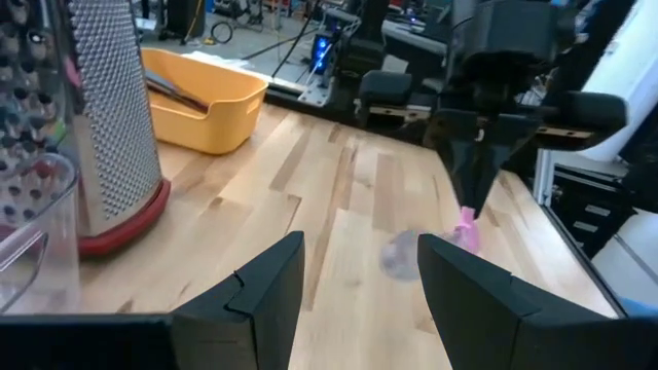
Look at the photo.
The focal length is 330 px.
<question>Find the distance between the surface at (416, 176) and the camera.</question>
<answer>Roughly 52.2 centimeters</answer>
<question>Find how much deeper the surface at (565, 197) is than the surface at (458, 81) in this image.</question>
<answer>Roughly 38.5 centimeters</answer>
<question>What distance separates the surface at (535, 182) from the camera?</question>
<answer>Roughly 56.8 centimeters</answer>
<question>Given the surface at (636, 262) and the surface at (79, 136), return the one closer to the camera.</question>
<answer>The surface at (79, 136)</answer>
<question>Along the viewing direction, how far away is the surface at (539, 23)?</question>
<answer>Roughly 19.7 centimeters</answer>
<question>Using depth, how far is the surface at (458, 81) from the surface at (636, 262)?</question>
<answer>Roughly 268.4 centimeters</answer>
